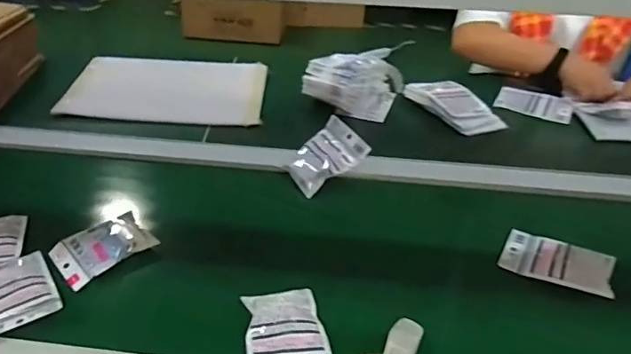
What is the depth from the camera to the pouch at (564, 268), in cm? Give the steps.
Edges: (503, 247), (612, 276)
Real size across the view ≈ 15.9 cm
Apparent size = sqrt((612 - 503)^2 + (276 - 247)^2) = 113 px
Focal length ≈ 510 px
Distance from the camera = focal length * real size / apparent size = 510 * 15.9 / 113 = 71.8 cm
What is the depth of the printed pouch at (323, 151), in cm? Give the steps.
Edges: (298, 187), (354, 131)
Real size across the view ≈ 13.5 cm
Apparent size = sqrt((354 - 298)^2 + (187 - 131)^2) = 79 px
Distance from the camera = focal length * real size / apparent size = 510 * 13.5 / 79 = 87.2 cm
